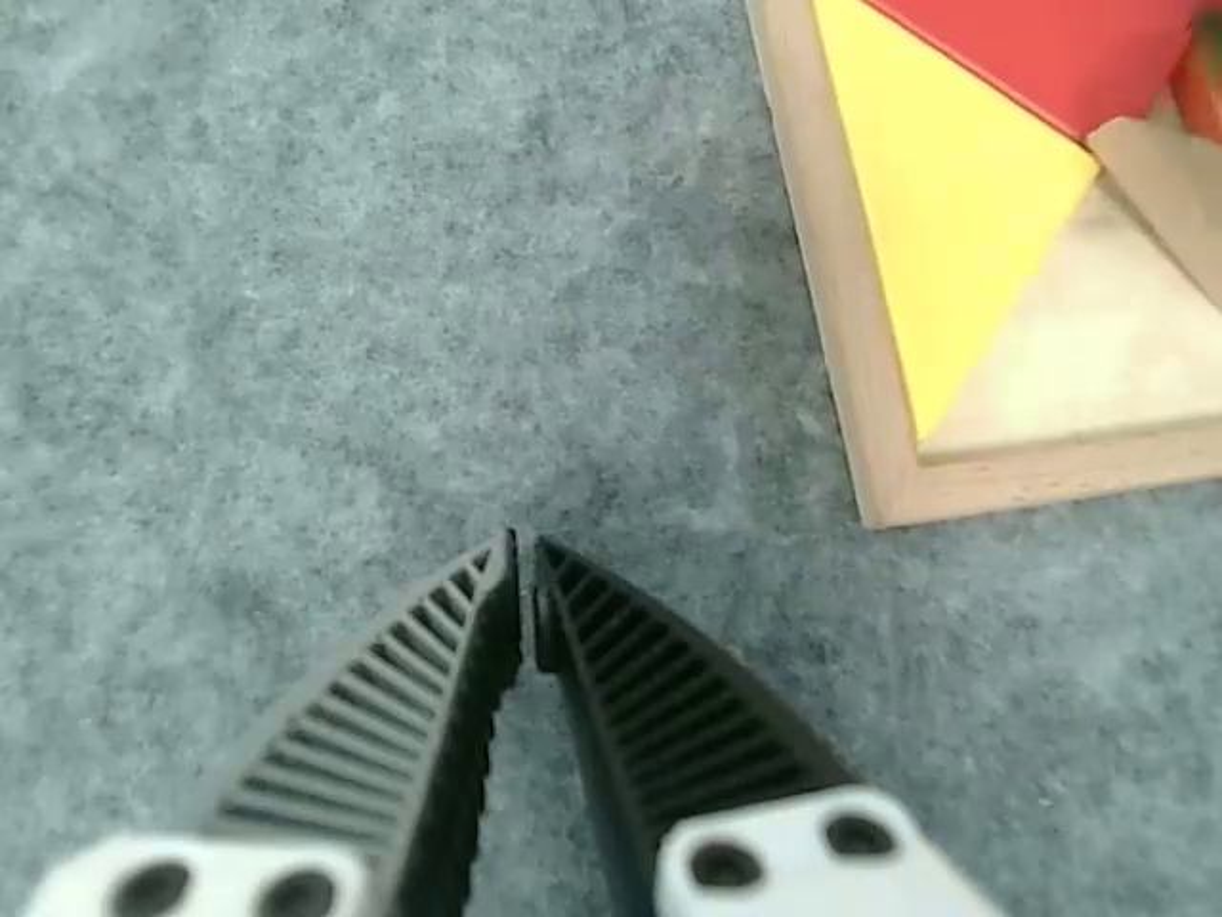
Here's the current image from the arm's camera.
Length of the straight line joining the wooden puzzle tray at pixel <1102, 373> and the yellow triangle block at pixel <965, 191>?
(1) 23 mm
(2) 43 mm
2
